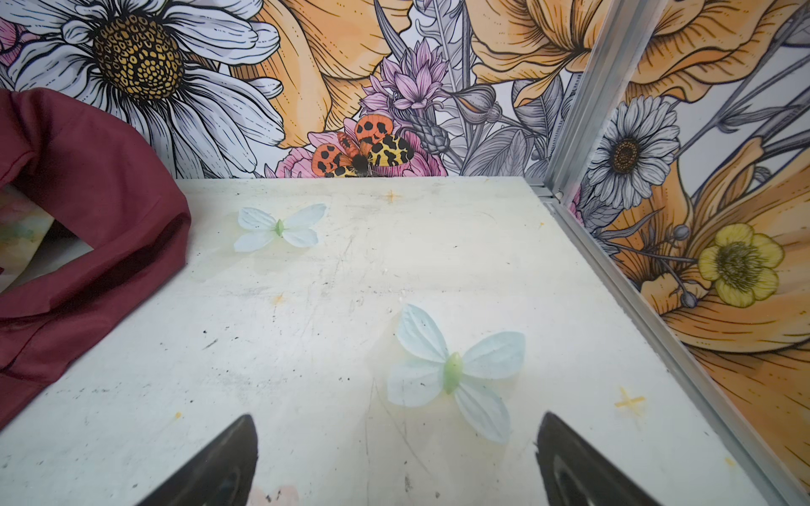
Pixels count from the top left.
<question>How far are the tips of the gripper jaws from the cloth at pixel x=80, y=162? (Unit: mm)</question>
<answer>about 390 mm</answer>
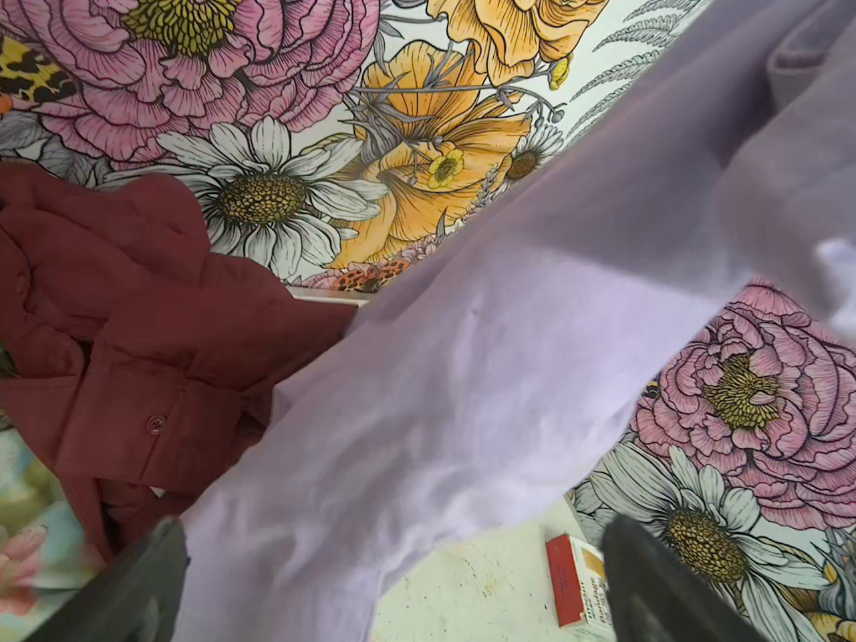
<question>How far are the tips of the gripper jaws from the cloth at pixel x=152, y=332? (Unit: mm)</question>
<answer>about 275 mm</answer>
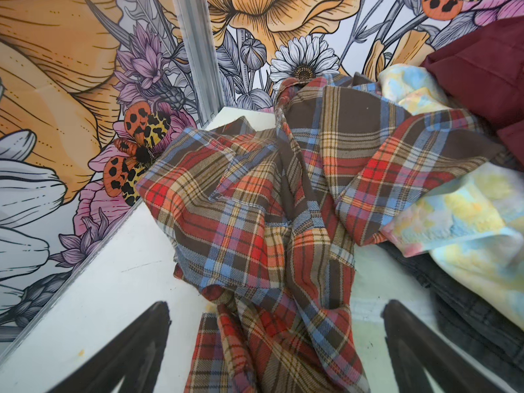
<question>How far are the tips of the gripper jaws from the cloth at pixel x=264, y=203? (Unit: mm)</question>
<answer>about 104 mm</answer>
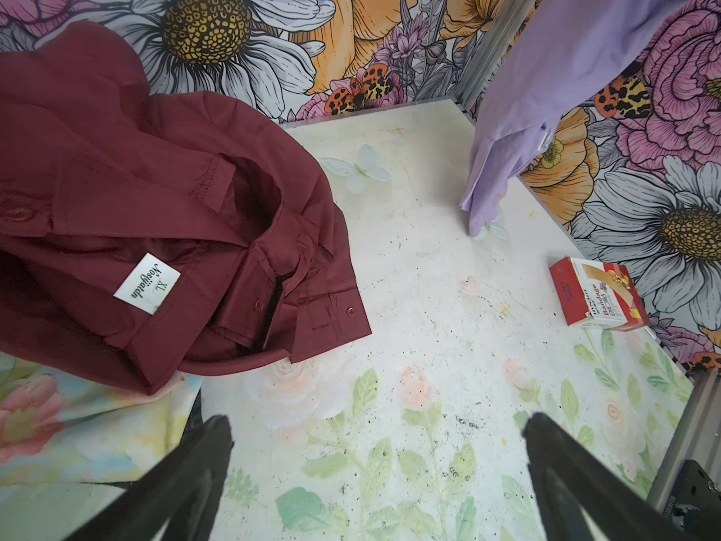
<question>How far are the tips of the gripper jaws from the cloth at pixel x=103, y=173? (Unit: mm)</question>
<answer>about 234 mm</answer>
